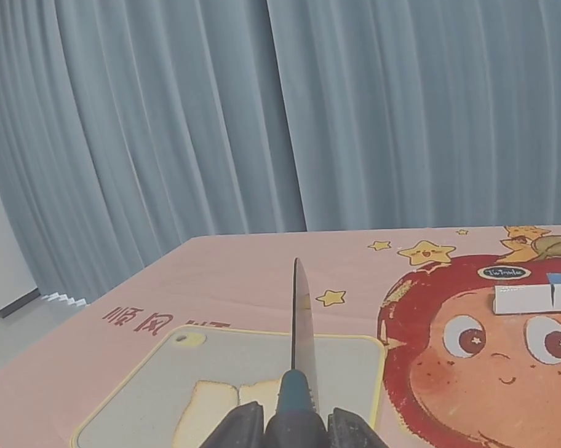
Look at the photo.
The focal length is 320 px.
Of the spot at pixel (21, 271) and the spot at pixel (87, 252), the more remote from the camera is the spot at pixel (21, 271).
The distance from the camera to the spot at pixel (75, 326) comes out to 44 centimetres.
As the crow flies, the spot at pixel (62, 68) to the spot at pixel (87, 252) is 118 centimetres.
Seen from the camera, the spot at pixel (455, 3) lies at a depth of 74 centimetres.
The range from the camera to the spot at pixel (62, 68) is 149 centimetres.
Out of the spot at pixel (307, 83) and the spot at pixel (89, 50), the one further from the camera is the spot at pixel (89, 50).
Straight-line distance, the spot at pixel (75, 326) to the spot at pixel (21, 271): 317 centimetres.
